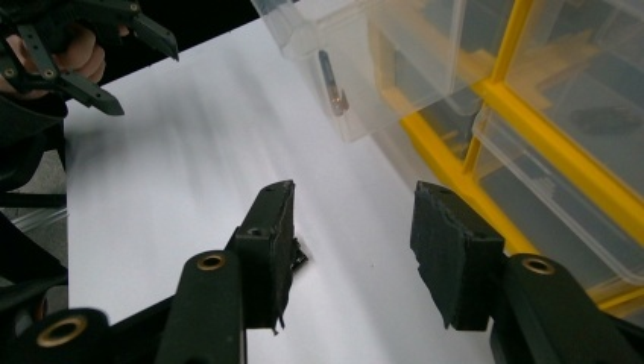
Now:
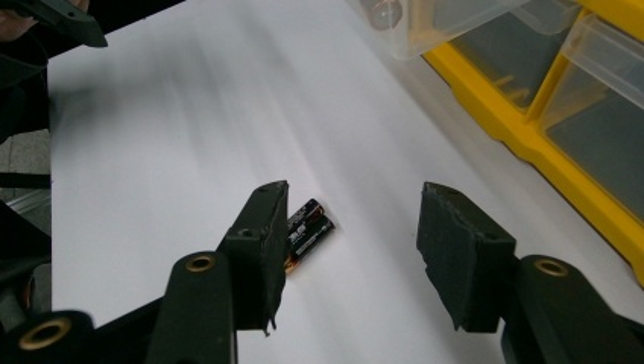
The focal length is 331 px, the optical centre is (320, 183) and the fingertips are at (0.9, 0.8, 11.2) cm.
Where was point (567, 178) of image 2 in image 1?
[493, 221]
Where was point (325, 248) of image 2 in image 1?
[301, 275]
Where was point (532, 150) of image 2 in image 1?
[468, 197]
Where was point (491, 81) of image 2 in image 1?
[439, 135]
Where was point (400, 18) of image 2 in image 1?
[347, 109]
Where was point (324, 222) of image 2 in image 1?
[298, 255]
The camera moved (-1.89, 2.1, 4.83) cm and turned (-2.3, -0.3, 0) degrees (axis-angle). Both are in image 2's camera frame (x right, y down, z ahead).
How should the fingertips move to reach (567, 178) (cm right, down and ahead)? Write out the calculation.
In image 1: (493, 221)
Lens distortion: small
Without the rotation = (493, 221) rotated by (2.3, 0.3, 0) degrees = (495, 208)
Shift in x = 495 - 567 = -72 px
Pixels from centre = 495 - 320 = 175 px
Depth = (focal length × move right - pixels from centre × move ahead) / shift = (331 × (-1.89) - 175 × 4.83) / (-72) = (-625.59 - 845.25) / (-72) = -1470.84 / (-72) = 20.4 cm
Right of the camera ≈ 15.4 cm
Down from the camera ≈ -0.3 cm
From the fingertips = (right, down, depth) - fingertips = (15.4, -0.3, 20.4) - (0.9, 0.8, 11.2) = (14.5, -1.1, 9.2) cm
Between the fingers? no
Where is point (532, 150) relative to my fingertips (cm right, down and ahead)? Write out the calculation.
In image 1: (468, 197)
Lens distortion: small
Without the rotation = (468, 197) rotated by (2.3, 0.3, 0) degrees = (470, 184)
Shift in x = 470 - 532 = -62 px
Pixels from centre = 470 - 320 = 150 px
Depth = (focal length × move right - pixels from centre × move ahead) / shift = (331 × (-1.89) - 150 × 4.83) / (-62) = (-625.59 - 724.5) / (-62) = -1350.09 / (-62) = 21.8 cm
Right of the camera = (x - centre x) × depth / focal length = (532 - 320) × 21.8 / 331 = 14.0 cm
Down from the camera = (y - centre y) × depth / focal length = (150 - 183) × 21.8 / 331 = -2.2 cm
From the fingertips = (right, down, depth) - fingertips = (14.0, -2.2, 21.8) - (0.9, 0.8, 11.2) = (13.1, -3.0, 10.6) cm
Between the fingers? no
